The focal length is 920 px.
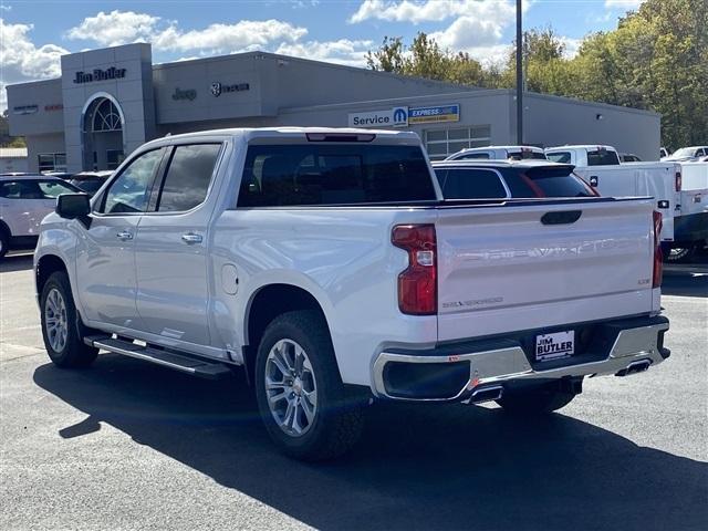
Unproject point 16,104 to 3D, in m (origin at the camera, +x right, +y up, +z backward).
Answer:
(-18.07, 8.61, -49.06)

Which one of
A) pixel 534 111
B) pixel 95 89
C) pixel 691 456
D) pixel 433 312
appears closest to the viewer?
pixel 433 312

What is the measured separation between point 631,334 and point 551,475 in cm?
96

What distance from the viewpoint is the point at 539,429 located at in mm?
6348

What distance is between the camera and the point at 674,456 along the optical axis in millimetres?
5695

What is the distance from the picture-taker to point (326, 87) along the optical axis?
4106cm

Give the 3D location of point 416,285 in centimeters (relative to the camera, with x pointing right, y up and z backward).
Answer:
(32, -11, -475)

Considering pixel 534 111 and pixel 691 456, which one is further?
pixel 534 111

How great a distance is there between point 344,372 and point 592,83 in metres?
61.1

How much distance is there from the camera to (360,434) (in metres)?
5.49

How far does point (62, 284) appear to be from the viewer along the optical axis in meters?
8.33

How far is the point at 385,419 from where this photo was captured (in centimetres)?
664

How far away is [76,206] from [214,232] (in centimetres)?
206

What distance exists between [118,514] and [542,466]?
2.50 metres

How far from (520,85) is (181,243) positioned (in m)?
20.5

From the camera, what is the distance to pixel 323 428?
538 cm

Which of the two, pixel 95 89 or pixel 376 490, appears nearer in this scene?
pixel 376 490

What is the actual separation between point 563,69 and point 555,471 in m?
67.2

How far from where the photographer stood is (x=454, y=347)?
481 cm

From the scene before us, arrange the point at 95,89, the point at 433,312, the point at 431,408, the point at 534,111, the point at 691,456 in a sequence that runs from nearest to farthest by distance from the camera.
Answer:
the point at 433,312 < the point at 691,456 < the point at 431,408 < the point at 534,111 < the point at 95,89

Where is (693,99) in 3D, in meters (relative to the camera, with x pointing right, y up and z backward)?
(20.98, 10.30, -56.78)

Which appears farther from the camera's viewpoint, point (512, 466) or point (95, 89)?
point (95, 89)

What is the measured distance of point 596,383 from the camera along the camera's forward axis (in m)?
7.64
